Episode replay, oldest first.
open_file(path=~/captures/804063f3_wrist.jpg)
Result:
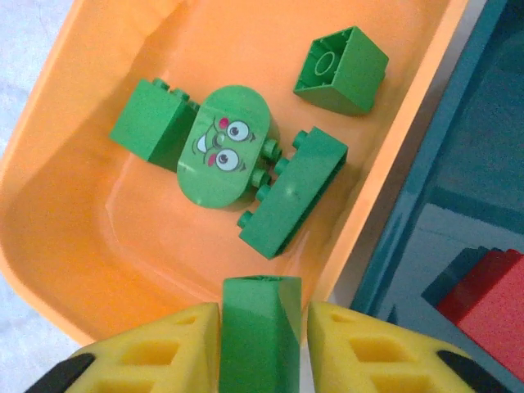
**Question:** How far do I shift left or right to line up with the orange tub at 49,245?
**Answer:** From here, 11.1 cm left.

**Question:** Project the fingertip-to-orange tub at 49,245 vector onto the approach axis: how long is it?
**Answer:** 7.0 cm.

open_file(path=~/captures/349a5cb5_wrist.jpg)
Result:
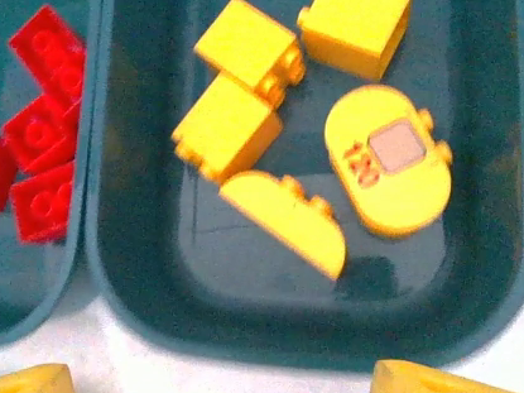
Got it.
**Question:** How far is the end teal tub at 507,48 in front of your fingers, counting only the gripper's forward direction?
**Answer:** About 11.8 cm.

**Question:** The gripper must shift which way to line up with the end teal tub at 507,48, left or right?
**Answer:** My answer: right.

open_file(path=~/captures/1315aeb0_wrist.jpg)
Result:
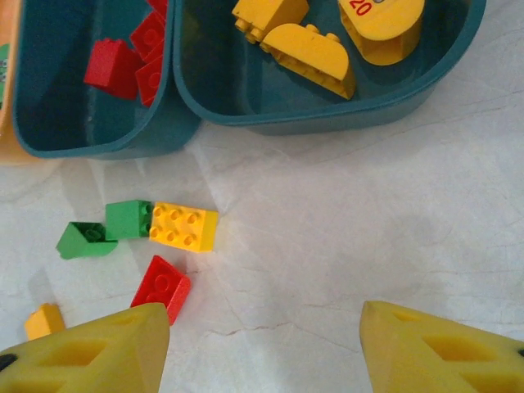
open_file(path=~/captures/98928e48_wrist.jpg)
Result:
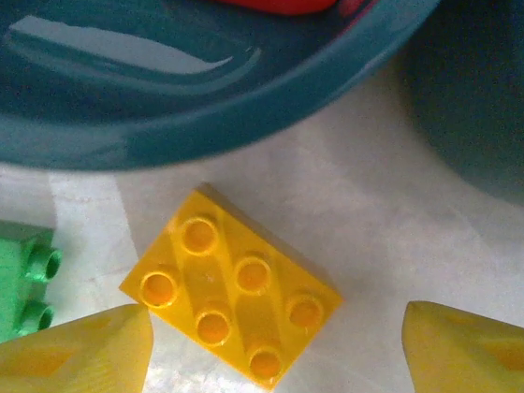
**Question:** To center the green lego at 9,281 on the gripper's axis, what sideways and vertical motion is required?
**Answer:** About 6.7 cm left and 1.0 cm up.

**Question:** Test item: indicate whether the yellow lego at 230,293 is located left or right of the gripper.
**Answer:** Left.

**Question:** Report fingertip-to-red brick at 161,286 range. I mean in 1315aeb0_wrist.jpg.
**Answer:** Around 16.9 cm to the red brick at 161,286.

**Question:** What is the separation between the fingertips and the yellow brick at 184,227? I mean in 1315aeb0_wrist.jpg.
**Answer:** The yellow brick at 184,227 is 15.8 cm away.

